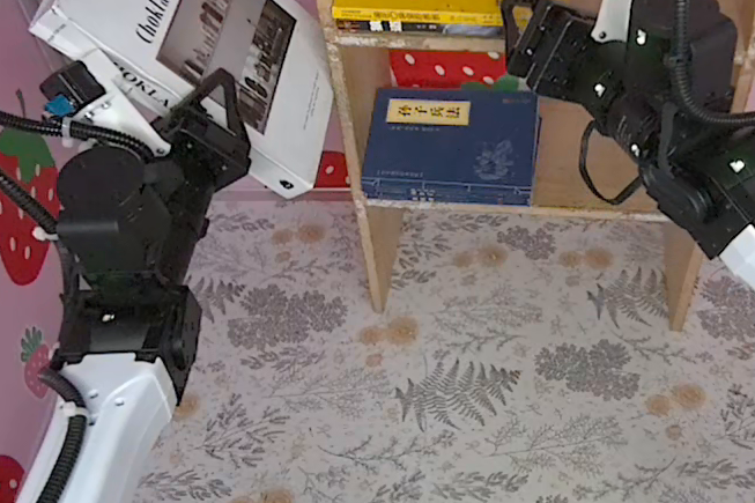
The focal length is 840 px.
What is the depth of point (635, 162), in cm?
60.4
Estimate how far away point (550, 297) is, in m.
1.127
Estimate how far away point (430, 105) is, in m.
0.954
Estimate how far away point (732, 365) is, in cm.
106.0
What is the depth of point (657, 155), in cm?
56.9
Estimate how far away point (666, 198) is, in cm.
56.0
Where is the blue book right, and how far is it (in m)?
(422, 147), 0.931 m
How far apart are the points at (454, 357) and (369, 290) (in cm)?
14.0
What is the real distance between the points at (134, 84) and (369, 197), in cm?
30.8
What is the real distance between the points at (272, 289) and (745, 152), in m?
0.752
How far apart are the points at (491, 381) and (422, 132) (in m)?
0.317
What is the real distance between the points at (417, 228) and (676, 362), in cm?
41.3
